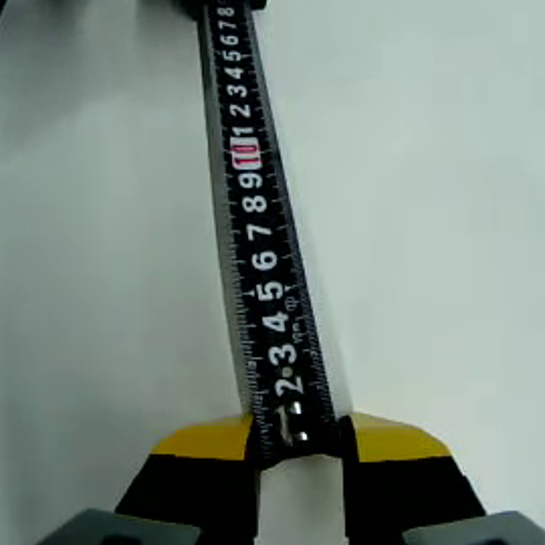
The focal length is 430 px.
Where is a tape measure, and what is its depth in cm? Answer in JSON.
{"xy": [265, 285], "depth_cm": 13.2}
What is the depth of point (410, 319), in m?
0.139
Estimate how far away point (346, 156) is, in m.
0.162
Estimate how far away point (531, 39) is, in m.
0.188
